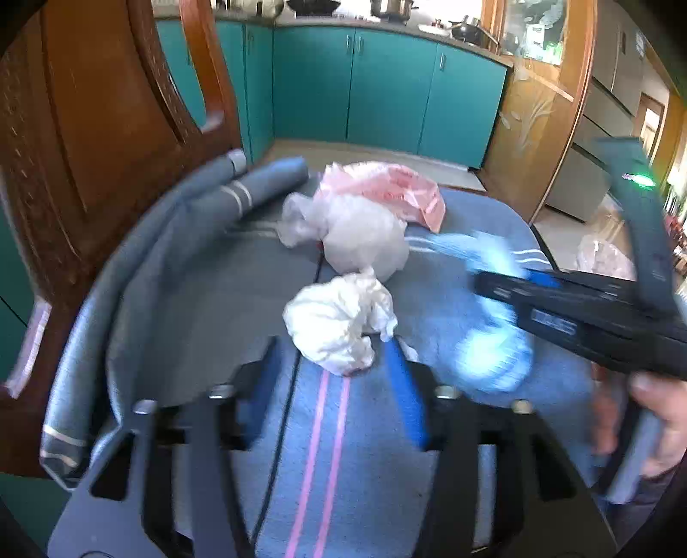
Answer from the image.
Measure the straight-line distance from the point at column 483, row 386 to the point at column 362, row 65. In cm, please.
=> Around 146.2cm, point to point.
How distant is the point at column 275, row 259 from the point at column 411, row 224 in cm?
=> I'd say 14.7cm.
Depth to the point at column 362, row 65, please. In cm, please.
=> 103.2cm, roughly.
